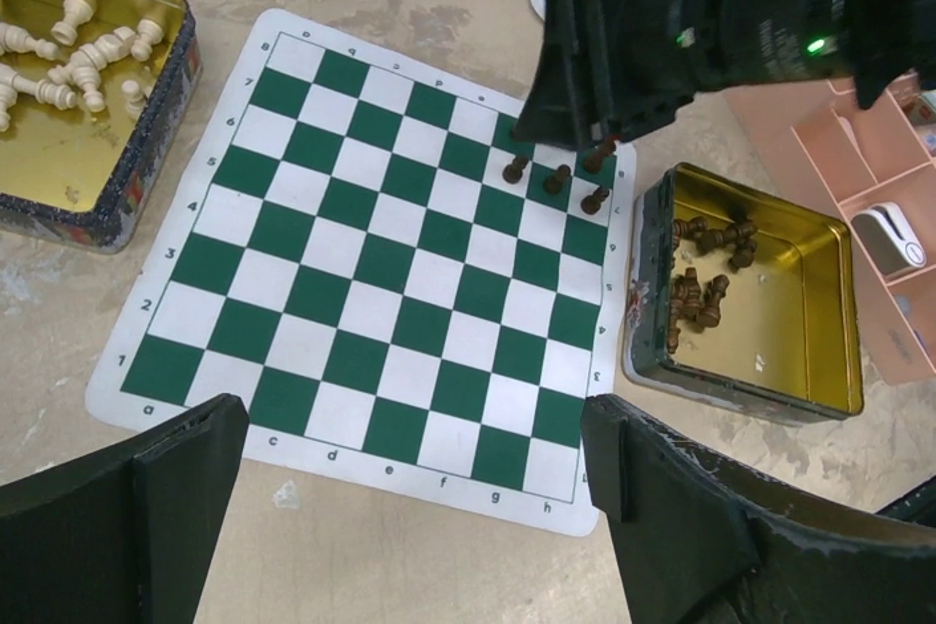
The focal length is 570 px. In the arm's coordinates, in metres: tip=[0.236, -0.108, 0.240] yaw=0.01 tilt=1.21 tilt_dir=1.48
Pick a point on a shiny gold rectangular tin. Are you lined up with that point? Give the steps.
Shiny gold rectangular tin: pixel (768, 365)
Where the gripper would land if lowered vertically: (344, 480)
Offset right in the image ≈ 0.338 m
Offset up in the image ≈ 0.097 m
Image right, in the arm's axes = (cos(yaw), sin(yaw)) = (cos(0.01), sin(0.01)) = (1.000, 0.010)
Image up, in the arm's axes = (-sin(yaw), cos(yaw)) = (-0.010, 1.000)
Move = offset right · image right + offset up · image up = 0.338 · (1.000, 0.010) + 0.097 · (-0.010, 1.000) = (0.337, 0.100) m
New position = tip + move = (0.236, -0.108) + (0.337, 0.100) = (0.573, -0.008) m
Distance to move = √(0.337² + 0.100²) = 0.352 m
Lined up (within 0.02 m)? 0.352 ≥ 0.02, so no
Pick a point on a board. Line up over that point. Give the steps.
Board: pixel (377, 291)
Where the gripper would land if lowered vertically: (344, 480)
Offset right in the image ≈ 0.014 m
Offset up in the image ≈ 0.127 m
Image right, in the arm's axes = (cos(yaw), sin(yaw)) = (cos(0.01), sin(0.01)) = (1.000, 0.010)
Image up, in the arm's axes = (-sin(yaw), cos(yaw)) = (-0.010, 1.000)
Move = offset right · image right + offset up · image up = 0.014 · (1.000, 0.010) + 0.127 · (-0.010, 1.000) = (0.013, 0.127) m
New position = tip + move = (0.236, -0.108) + (0.013, 0.127) = (0.249, 0.019) m
Distance to move = √(0.013² + 0.127²) = 0.128 m
Lined up to begin with (within 0.02 m)? 0.128 ≥ 0.02, so no
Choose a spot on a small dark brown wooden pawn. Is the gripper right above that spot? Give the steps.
Small dark brown wooden pawn: pixel (514, 171)
Where the gripper would land if lowered vertically: (344, 480)
Offset right in the image ≈ 0.114 m
Offset up in the image ≈ 0.233 m
Image right, in the arm's axes = (cos(yaw), sin(yaw)) = (cos(0.01), sin(0.01)) = (1.000, 0.010)
Image up, in the arm's axes = (-sin(yaw), cos(yaw)) = (-0.010, 1.000)
Move = offset right · image right + offset up · image up = 0.114 · (1.000, 0.010) + 0.233 · (-0.010, 1.000) = (0.112, 0.234) m
New position = tip + move = (0.236, -0.108) + (0.112, 0.234) = (0.348, 0.126) m
Distance to move = √(0.112² + 0.234²) = 0.259 m
Lined up (within 0.02 m)? 0.259 ≥ 0.02, so no
